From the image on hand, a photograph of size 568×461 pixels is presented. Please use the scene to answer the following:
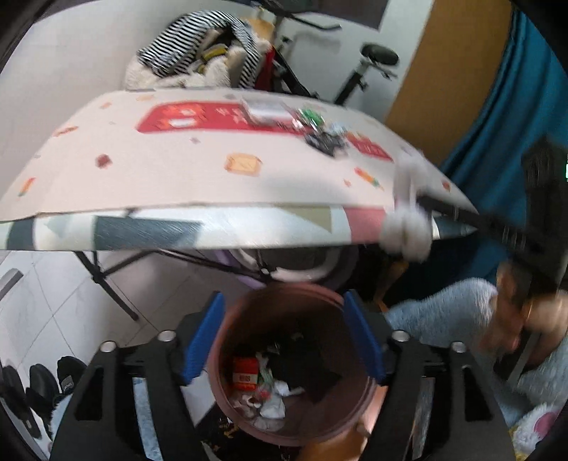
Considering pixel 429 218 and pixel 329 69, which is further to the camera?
pixel 329 69

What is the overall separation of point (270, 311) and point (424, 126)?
79.2cm

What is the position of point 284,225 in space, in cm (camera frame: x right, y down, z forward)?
(0.2, -1.0, 21.0)

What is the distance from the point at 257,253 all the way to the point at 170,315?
360mm

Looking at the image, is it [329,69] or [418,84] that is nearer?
[418,84]

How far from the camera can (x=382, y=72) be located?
0.779 metres

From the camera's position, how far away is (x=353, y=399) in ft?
0.855

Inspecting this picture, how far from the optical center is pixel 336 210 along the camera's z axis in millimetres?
240

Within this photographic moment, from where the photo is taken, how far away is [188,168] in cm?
23.0

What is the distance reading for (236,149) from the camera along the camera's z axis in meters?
0.278

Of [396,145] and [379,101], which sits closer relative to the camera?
[396,145]

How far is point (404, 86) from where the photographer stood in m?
0.551

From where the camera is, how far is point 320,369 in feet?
1.213

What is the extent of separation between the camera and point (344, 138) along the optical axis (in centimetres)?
40.2

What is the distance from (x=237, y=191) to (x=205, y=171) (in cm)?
5.2

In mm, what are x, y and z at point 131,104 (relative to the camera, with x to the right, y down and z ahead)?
(-354, -309, 351)

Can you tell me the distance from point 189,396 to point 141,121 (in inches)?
25.70

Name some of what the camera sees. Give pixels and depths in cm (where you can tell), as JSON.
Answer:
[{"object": "teal curtain", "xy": [497, 124]}, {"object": "table", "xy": [178, 170], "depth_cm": 22.3}, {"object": "brown plastic bin", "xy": [295, 358], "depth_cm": 38.9}]
